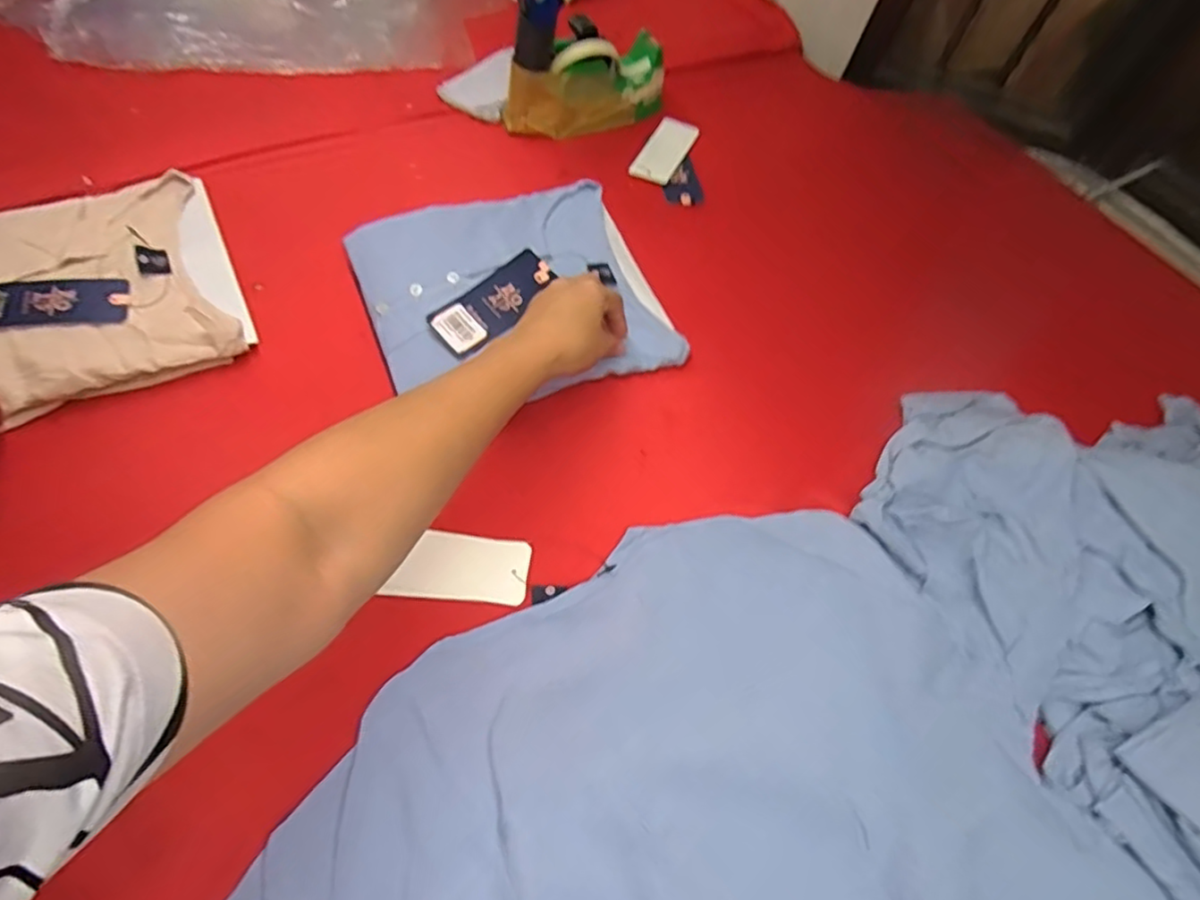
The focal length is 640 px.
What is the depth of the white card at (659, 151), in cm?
75.0
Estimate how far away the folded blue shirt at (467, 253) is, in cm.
57.2
